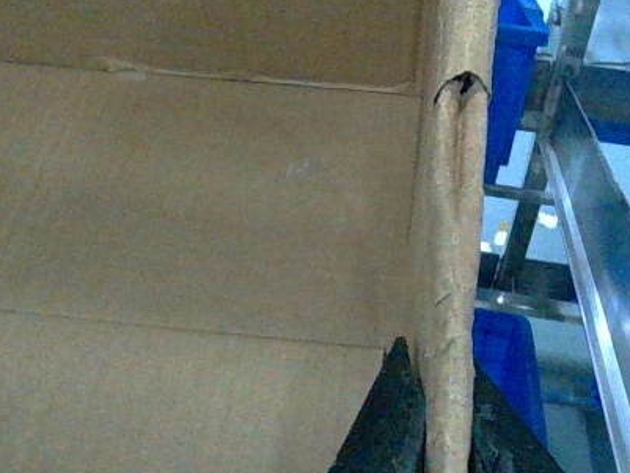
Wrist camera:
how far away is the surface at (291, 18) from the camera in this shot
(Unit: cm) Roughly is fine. 30 cm
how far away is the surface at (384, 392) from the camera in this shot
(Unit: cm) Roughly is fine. 8 cm
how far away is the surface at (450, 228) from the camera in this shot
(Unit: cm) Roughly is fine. 8 cm
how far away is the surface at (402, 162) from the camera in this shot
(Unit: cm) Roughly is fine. 31 cm
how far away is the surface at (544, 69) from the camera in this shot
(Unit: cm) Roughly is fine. 89 cm
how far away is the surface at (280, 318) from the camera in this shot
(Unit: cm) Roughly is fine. 28 cm
